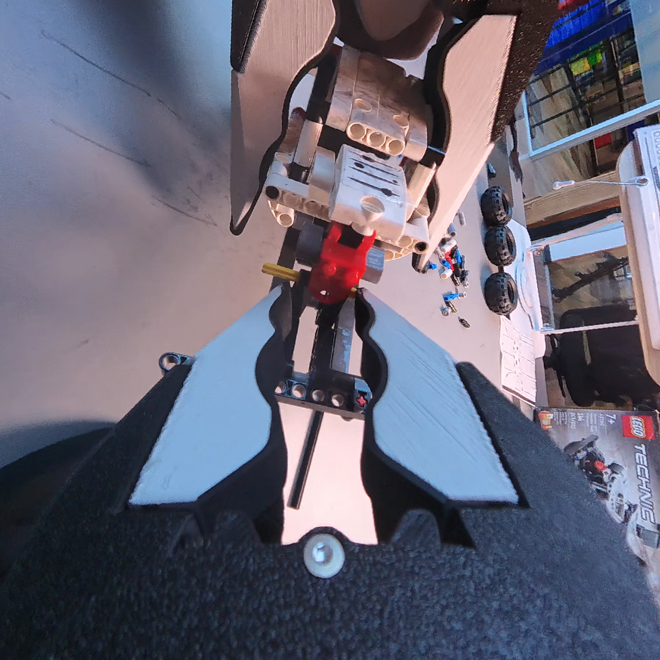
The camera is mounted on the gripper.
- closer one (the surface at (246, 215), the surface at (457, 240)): The surface at (246, 215).
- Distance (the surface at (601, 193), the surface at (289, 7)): 108.4 in.
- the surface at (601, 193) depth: 85.9 in.
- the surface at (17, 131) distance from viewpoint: 5.3 in.
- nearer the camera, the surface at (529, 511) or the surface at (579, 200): The surface at (529, 511).
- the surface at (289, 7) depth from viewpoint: 4.7 in.
